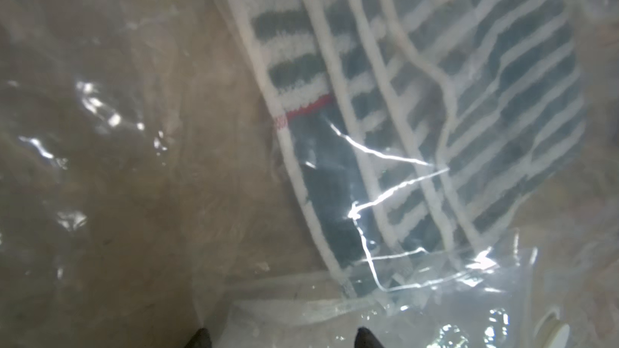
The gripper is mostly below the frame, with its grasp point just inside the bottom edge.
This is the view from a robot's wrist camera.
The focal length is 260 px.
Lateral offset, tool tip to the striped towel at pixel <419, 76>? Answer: Looks like 53 mm right.
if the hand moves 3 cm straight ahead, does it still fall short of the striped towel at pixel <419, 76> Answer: Yes.
